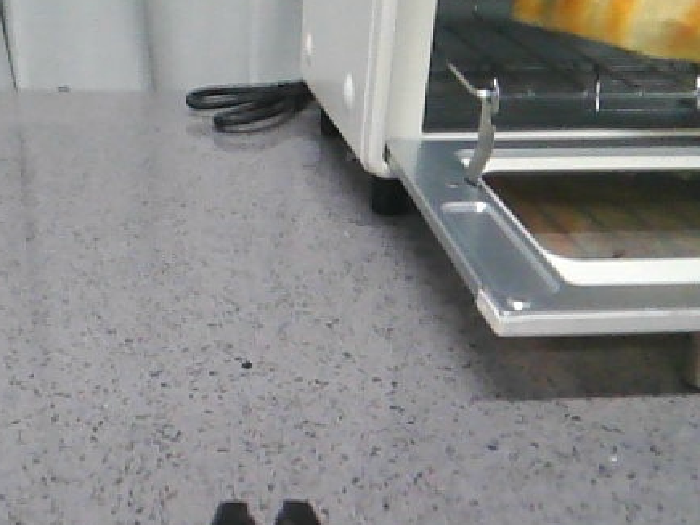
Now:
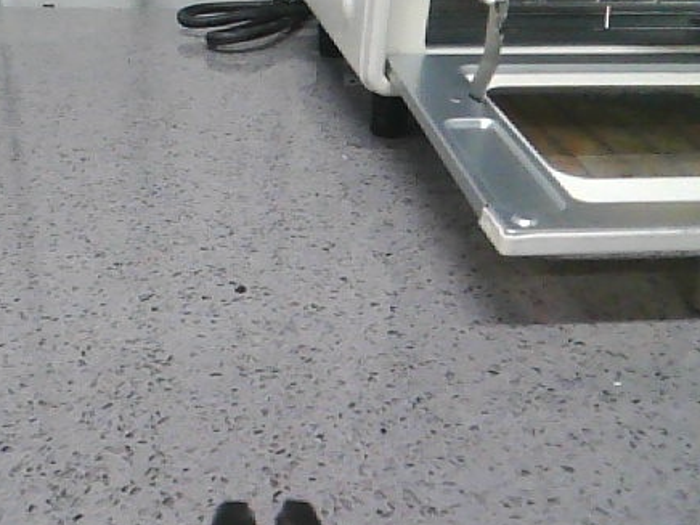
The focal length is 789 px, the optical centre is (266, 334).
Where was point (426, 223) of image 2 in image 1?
[425, 299]
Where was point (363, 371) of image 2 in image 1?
[366, 446]
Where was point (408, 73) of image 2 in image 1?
[406, 158]
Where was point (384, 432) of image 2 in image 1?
[386, 507]
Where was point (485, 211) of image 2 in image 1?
[481, 293]
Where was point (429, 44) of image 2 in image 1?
[426, 129]
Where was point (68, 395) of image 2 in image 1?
[80, 471]
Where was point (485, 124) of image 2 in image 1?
[480, 208]
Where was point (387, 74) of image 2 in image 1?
[387, 159]
